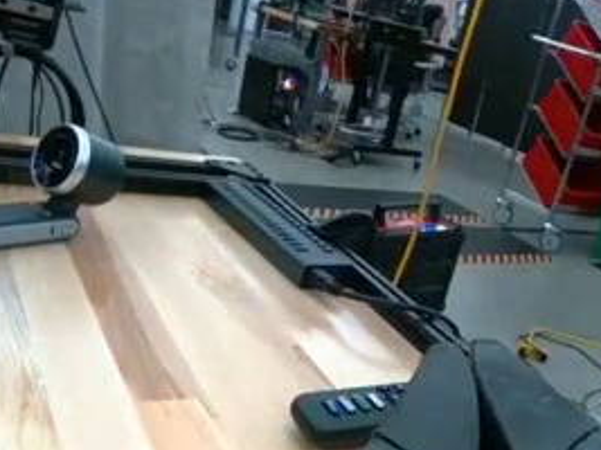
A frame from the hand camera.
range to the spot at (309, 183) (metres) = 4.40
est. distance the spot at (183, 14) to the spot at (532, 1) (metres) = 2.95
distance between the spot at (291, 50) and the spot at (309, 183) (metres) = 1.51
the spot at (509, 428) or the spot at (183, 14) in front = spot at (509, 428)
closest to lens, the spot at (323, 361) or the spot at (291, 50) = spot at (323, 361)
